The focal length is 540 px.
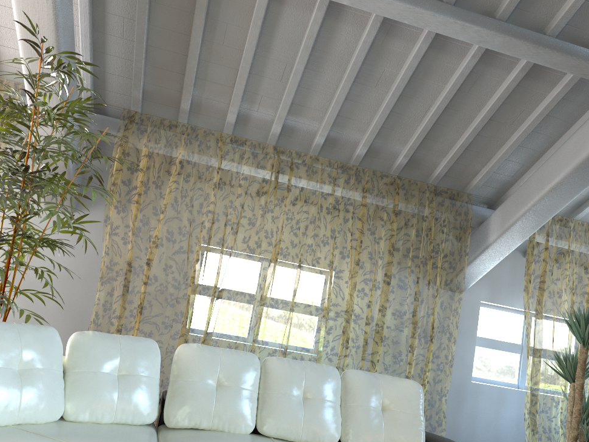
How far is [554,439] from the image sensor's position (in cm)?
1004

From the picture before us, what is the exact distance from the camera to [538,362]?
20.4 m

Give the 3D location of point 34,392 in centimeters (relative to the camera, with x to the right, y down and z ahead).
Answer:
(-112, 74, 233)

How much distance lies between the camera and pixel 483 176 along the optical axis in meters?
5.35

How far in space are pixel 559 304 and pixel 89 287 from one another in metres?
9.35

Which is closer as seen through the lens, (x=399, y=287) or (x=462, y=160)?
(x=462, y=160)

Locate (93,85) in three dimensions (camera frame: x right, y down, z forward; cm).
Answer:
(-179, -120, 479)

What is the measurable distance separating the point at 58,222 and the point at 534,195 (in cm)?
394

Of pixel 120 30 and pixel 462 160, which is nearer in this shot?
pixel 120 30

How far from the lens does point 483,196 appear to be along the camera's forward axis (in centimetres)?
569

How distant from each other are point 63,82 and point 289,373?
2.38 metres

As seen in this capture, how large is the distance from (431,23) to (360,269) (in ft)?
24.2

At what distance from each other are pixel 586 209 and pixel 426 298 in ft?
16.8

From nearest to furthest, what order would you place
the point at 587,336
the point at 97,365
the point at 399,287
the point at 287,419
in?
1. the point at 97,365
2. the point at 287,419
3. the point at 587,336
4. the point at 399,287

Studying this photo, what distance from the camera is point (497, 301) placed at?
6339 mm

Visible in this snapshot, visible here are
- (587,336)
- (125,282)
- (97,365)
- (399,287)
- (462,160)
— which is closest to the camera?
(97,365)

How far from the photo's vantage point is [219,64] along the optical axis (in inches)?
178

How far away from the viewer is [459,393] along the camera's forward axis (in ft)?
19.9

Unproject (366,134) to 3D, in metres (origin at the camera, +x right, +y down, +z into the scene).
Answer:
(0.67, -0.81, 5.02)

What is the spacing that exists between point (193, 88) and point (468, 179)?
2.87 meters

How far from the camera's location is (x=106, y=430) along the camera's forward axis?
2466 mm

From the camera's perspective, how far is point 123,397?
2613 mm

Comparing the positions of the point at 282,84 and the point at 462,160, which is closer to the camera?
the point at 282,84
